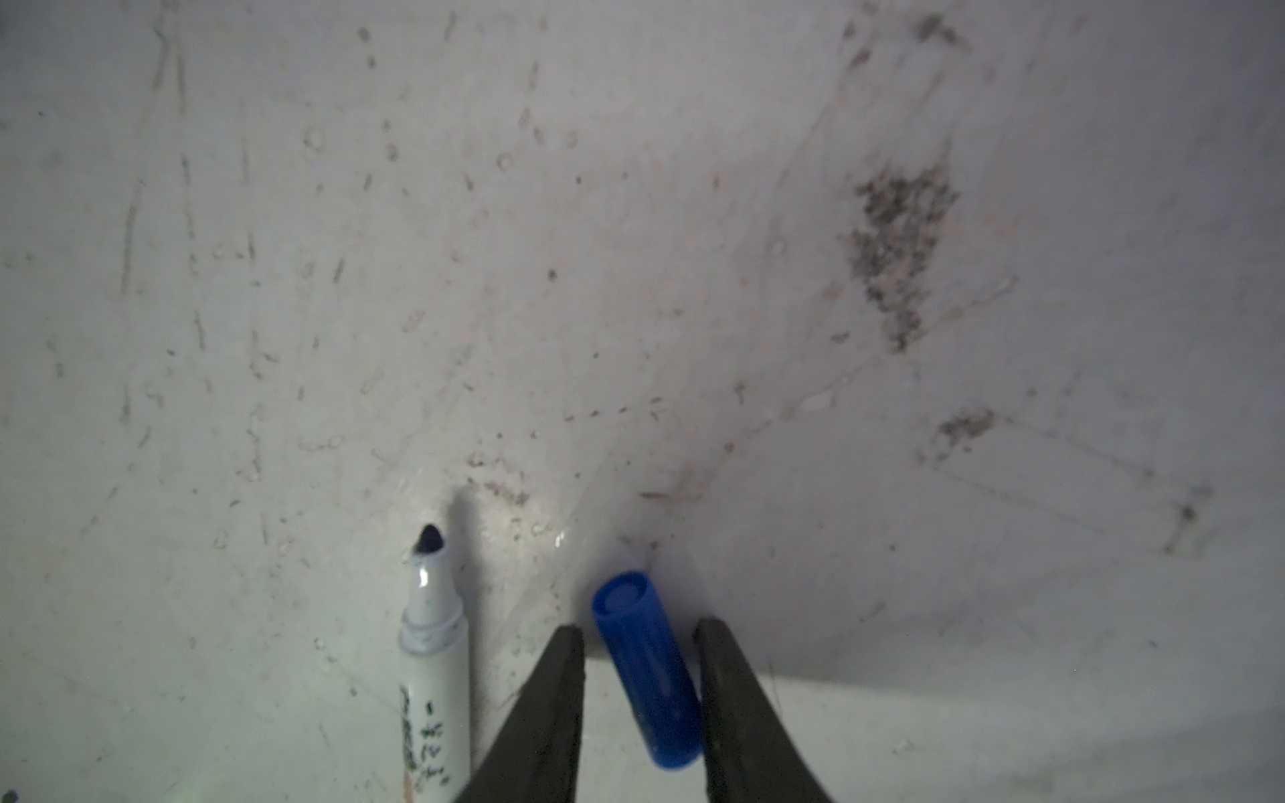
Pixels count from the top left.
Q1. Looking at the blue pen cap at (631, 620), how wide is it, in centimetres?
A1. Best guess: 1.3 centimetres.

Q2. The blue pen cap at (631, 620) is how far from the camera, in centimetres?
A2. Around 8.7 centimetres.

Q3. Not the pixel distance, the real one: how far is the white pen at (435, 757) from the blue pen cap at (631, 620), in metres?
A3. roughly 0.052 metres

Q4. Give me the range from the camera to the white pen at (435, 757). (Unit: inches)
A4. Estimated at 3.7 inches.

